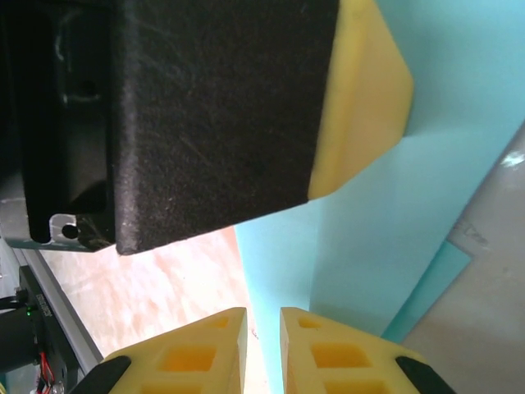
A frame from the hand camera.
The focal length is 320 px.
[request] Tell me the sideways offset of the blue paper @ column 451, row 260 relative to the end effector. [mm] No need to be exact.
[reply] Close to 46 mm to the right.
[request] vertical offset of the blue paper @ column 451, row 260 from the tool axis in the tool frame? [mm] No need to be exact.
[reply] 25 mm up in the tool frame.
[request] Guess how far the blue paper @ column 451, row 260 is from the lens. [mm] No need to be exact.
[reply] 78 mm or so.
